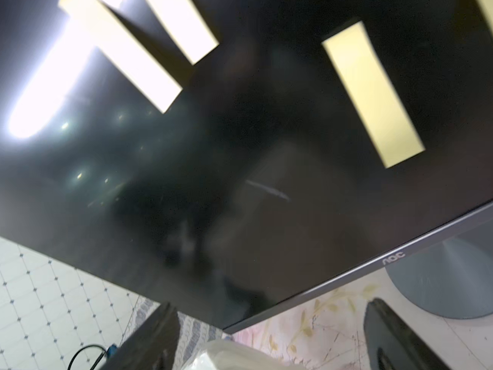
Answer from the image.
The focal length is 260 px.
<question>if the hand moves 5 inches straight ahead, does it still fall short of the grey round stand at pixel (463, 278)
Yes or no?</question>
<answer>Yes</answer>
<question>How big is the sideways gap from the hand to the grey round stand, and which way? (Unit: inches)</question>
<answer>10.2 inches to the right, more or less.</answer>
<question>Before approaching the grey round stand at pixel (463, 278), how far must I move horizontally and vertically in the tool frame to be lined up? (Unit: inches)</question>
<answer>It's 10.2 inches to the right and 7.3 inches down.</answer>
